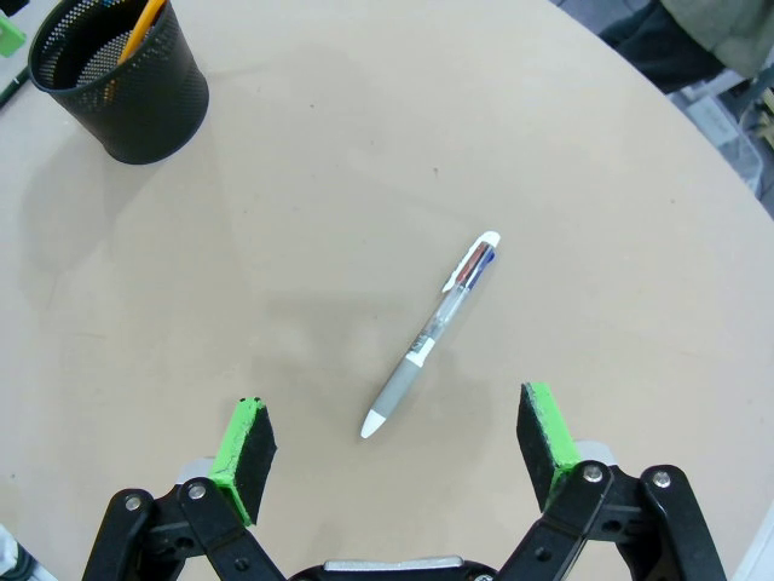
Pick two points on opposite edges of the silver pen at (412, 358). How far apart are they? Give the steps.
Actual size ≈ 14.2 cm
Endpoints: (362, 437), (494, 231)
Size in pixels = √((494 − 362)² + (437 − 231)²) = 245 px
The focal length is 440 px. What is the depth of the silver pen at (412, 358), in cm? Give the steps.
Depth = focal length × actual size ÷ size in pixels = 440 × 14.2 ÷ 245 = 25.5 cm
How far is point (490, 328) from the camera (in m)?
0.257
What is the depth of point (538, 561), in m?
0.068
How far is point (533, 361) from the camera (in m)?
0.259
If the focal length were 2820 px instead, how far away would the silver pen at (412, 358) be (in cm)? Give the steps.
Depth = focal length × actual size ÷ size in pixels = 2820 × 14.2 ÷ 245 = 163.4 cm
